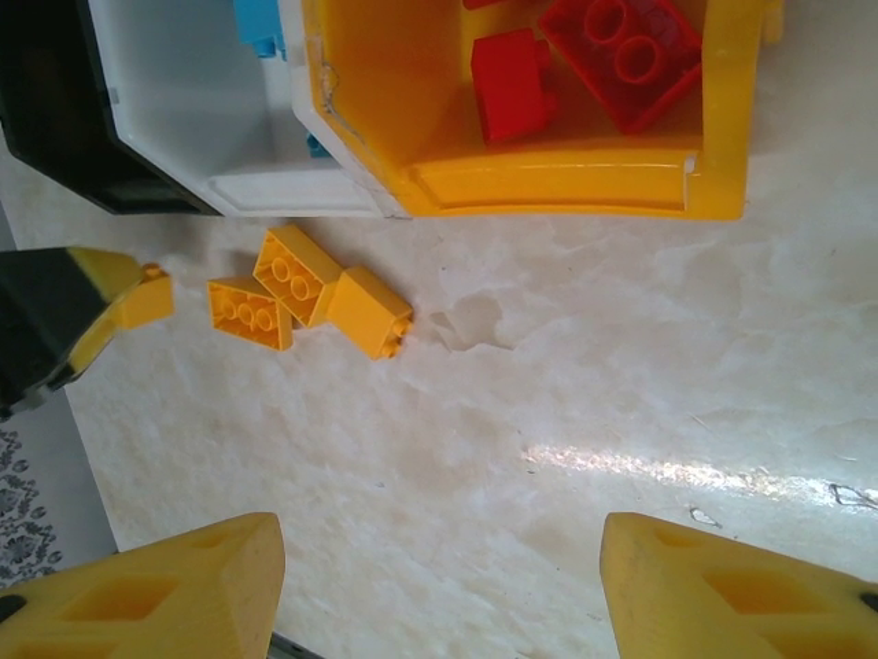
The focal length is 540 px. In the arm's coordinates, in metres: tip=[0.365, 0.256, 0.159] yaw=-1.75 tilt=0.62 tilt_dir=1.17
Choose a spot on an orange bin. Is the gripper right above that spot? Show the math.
Orange bin: pixel (388, 61)
Going straight down, the gripper lands at: (658, 325)
Gap right in the picture ≈ -0.084 m
Gap up in the picture ≈ 0.094 m
Picture right, in the arm's axes = (cos(yaw), sin(yaw)) = (cos(-1.75), sin(-1.75)) = (-0.178, -0.984)
Picture up, in the arm's axes = (-sin(yaw), cos(yaw)) = (0.984, -0.178)
Move = gap right * picture right + gap up * picture up = -0.084 * (-0.178, -0.984) + 0.094 * (0.984, -0.178) = (0.107, 0.066) m
Target = tip + move = (0.365, 0.256) + (0.107, 0.066) = (0.472, 0.322) m
Distance to move = sqrt(0.107^2 + 0.066^2) = 0.126 m
Lined up (within 0.02 m)? 0.126 >= 0.02, so no
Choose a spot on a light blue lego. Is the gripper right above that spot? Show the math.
Light blue lego: pixel (251, 24)
Going straight down, the gripper lands at: (658, 325)
Gap right in the picture ≈ -0.126 m
Gap up in the picture ≈ 0.105 m
Picture right, in the arm's axes = (cos(yaw), sin(yaw)) = (cos(-1.75), sin(-1.75)) = (-0.178, -0.984)
Picture up, in the arm's axes = (-sin(yaw), cos(yaw)) = (0.984, -0.178)
Move = gap right * picture right + gap up * picture up = -0.126 * (-0.178, -0.984) + 0.105 * (0.984, -0.178) = (0.126, 0.105) m
Target = tip + move = (0.365, 0.256) + (0.126, 0.105) = (0.491, 0.361) m
Distance to move = sqrt(0.126^2 + 0.105^2) = 0.164 m
Lined up (within 0.02 m)? 0.164 >= 0.02, so no
